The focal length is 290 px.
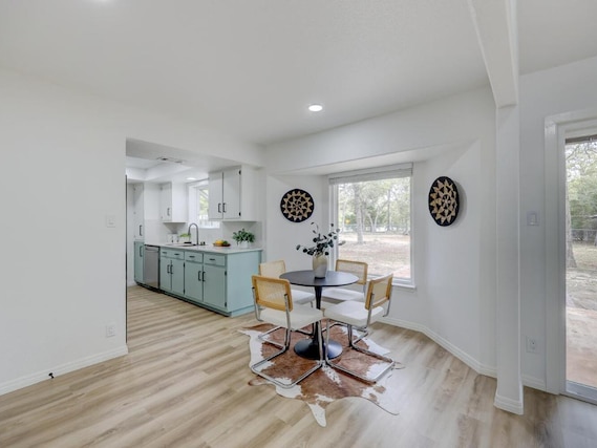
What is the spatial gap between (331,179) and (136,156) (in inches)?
106

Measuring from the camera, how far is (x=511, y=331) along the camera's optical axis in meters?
2.03

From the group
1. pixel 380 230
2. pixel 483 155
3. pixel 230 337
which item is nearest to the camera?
pixel 483 155

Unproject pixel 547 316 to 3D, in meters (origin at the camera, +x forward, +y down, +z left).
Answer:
(2.21, 0.71, -1.93)

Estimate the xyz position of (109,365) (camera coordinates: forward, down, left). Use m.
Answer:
(2.68, 1.31, 1.75)

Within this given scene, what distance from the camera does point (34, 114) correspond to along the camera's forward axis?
8.03 ft

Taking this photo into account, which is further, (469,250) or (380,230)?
(380,230)

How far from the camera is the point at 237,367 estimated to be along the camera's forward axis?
2.61 meters

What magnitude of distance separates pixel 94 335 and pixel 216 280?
1601mm

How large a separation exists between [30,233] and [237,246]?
8.64 feet

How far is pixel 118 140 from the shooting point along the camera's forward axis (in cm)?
293

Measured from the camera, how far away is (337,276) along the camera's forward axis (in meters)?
3.00

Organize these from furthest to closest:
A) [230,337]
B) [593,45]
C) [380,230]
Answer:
1. [380,230]
2. [230,337]
3. [593,45]

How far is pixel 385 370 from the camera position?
2.49m

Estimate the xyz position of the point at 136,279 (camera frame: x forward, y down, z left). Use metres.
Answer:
(6.04, 1.16, 3.38)

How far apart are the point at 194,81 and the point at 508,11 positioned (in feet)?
7.34

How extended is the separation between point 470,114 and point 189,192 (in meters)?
5.30

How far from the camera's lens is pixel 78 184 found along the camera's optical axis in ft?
8.73

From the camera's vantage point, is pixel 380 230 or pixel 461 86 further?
pixel 380 230

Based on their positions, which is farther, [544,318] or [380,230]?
[380,230]

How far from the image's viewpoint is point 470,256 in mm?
2688

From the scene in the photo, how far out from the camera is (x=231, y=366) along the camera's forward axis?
263 cm

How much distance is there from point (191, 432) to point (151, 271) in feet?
14.1
